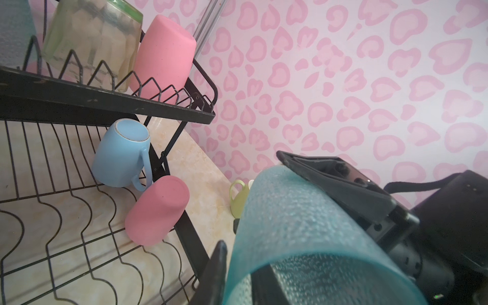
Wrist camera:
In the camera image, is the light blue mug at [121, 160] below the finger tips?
No
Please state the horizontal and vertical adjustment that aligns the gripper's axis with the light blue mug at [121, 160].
201mm left, then 56mm down
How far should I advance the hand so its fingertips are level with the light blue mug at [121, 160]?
About 193mm
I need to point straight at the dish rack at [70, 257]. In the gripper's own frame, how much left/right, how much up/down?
230mm left, then 138mm down
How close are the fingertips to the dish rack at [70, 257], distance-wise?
About 281mm
